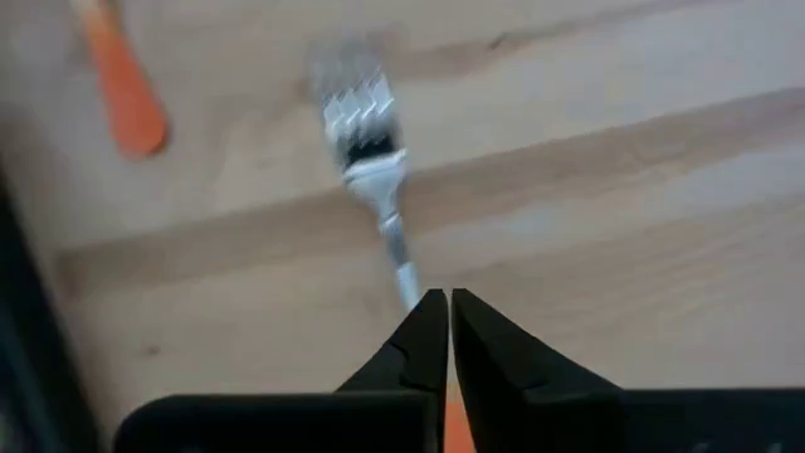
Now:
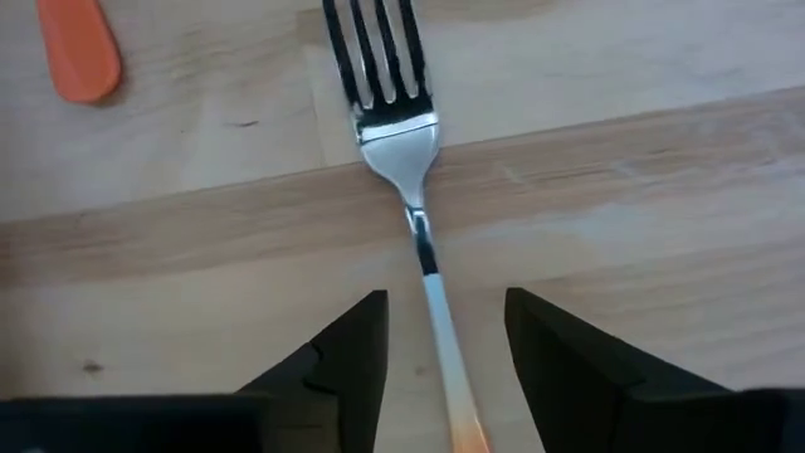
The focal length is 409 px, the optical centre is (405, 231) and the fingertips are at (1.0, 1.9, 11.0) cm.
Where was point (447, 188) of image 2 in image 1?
[415, 200]
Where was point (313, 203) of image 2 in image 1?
[312, 219]
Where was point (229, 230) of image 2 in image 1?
[250, 243]
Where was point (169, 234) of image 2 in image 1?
[204, 248]
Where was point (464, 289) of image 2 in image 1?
[432, 274]
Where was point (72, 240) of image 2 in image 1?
[129, 257]
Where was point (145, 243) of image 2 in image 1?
[186, 256]
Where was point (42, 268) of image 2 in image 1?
[106, 280]
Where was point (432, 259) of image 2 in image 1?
[404, 255]
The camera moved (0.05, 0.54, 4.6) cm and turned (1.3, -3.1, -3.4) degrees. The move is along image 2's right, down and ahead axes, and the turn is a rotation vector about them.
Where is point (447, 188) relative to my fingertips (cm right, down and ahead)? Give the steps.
In image 1: (415, 200)
Lens distortion: small
With the camera's turn undone = (415, 200) rotated by (-1.3, 3.1, 3.4) degrees = (439, 211)
Shift in y = 211 - 188 = 23 px
Pixels from centre = 211 - 231 = -20 px
Depth = (focal length · move down - pixels from centre · move ahead) / shift = (409 · 0.54 - (-20) · 4.6) / 23 = (220.86 - (-92)) / 23 = 312.86 / 23 = 13.6 cm
Right of the camera = (x - centre x) · depth / focal length = (447 - 405) · 13.6 / 409 = 1.4 cm
Down from the camera = (y - centre y) · depth / focal length = (188 - 231) · 13.6 / 409 = -1.4 cm
Offset = (right, down, depth) - fingertips = (1.4, -1.4, 13.6) - (1.0, 1.9, 11.0) = (0.4, -3.3, 2.6) cm
Between the fingers? no
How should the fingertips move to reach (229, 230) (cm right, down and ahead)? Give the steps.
In image 1: (250, 243)
Lens distortion: small
With the camera's turn undone = (250, 243) rotated by (-1.3, 3.1, 3.4) degrees = (274, 244)
Shift in x = 274 - 229 = 45 px
Pixels from centre = 274 - 405 = -131 px
Depth = (focal length · move right - pixels from centre · move ahead) / shift = (409 · 0.05 - (-131) · 4.6) / 45 = (20.45 - (-602.6)) / 45 = 623.05 / 45 = 13.8 cm
Right of the camera = (x - centre x) · depth / focal length = (229 - 405) · 13.8 / 409 = -5.9 cm
Down from the camera = (y - centre y) · depth / focal length = (230 - 231) · 13.8 / 409 = 0.0 cm
Offset = (right, down, depth) - fingertips = (-5.9, 0.0, 13.8) - (1.0, 1.9, 11.0) = (-6.9, -1.9, 2.8) cm
Between the fingers? no
